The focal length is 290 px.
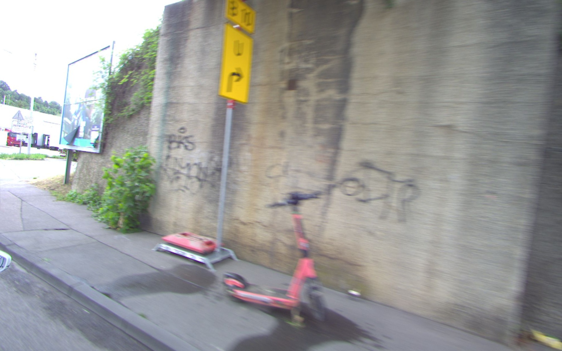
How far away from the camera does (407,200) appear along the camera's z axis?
3278 millimetres

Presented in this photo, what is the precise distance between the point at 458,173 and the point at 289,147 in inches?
80.4

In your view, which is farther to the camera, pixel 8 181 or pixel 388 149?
pixel 8 181

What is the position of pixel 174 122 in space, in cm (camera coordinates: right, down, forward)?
(-193, -105, 517)

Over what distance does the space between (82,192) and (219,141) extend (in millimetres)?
5530

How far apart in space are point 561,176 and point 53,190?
37.6 ft

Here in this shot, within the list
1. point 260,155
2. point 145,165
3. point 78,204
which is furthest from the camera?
point 78,204

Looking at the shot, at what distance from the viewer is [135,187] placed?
202 inches

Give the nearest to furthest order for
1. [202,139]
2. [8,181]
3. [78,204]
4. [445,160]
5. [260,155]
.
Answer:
[445,160] < [260,155] < [202,139] < [78,204] < [8,181]

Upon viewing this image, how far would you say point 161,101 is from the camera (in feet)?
17.6

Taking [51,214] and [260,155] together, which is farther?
[51,214]

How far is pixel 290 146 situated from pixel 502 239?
258cm

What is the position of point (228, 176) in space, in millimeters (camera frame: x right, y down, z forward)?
(-846, -101, 4517)

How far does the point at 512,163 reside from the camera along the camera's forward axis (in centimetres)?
286

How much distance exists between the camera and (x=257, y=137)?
4.30 meters

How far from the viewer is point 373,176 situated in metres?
3.45

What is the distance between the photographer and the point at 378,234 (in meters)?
3.43

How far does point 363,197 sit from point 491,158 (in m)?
1.34

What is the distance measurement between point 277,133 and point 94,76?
6748 millimetres

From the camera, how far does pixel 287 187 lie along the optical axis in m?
4.02

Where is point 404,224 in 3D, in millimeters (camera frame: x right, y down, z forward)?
(1394, 450, 3294)

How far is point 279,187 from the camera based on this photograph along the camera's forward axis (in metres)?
4.09

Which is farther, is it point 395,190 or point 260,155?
point 260,155
